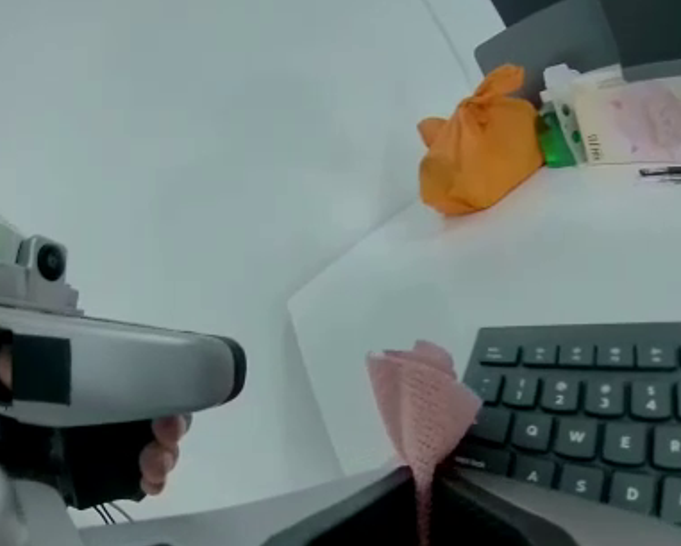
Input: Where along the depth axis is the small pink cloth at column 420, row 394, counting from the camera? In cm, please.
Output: 9.4 cm
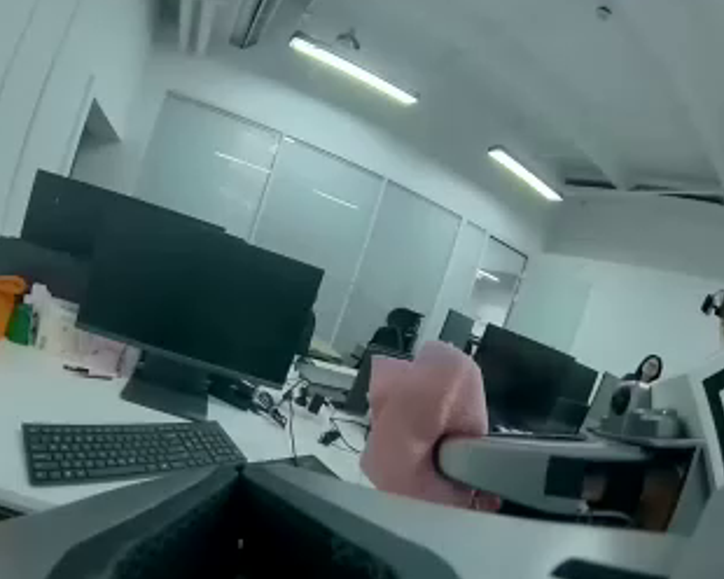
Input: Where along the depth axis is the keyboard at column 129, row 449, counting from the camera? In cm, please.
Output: 47.6 cm
